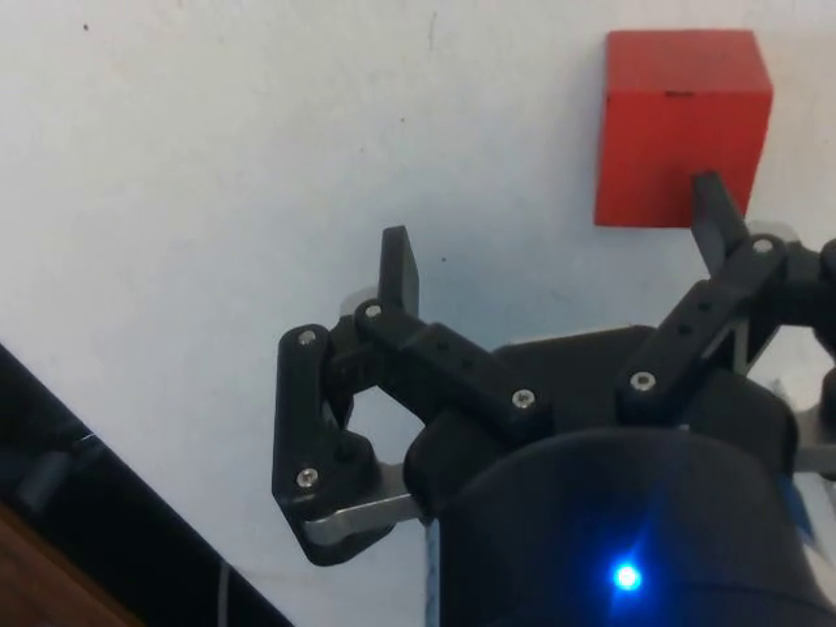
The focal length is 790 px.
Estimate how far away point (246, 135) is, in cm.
33.0
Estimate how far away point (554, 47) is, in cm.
28.6
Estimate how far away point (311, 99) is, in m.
0.315
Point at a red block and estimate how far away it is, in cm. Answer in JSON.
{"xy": [678, 126], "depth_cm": 24.5}
